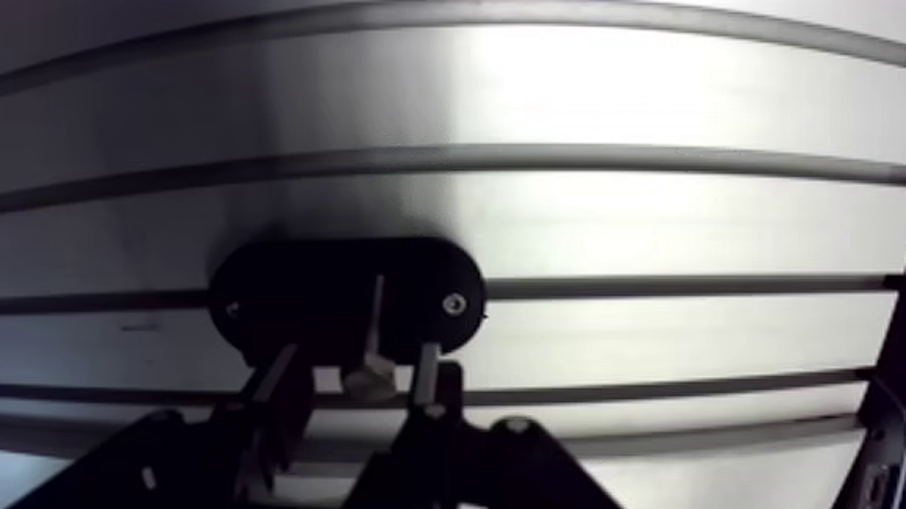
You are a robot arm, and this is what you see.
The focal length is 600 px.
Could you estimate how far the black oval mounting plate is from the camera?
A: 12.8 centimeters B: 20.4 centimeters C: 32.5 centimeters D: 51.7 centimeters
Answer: B
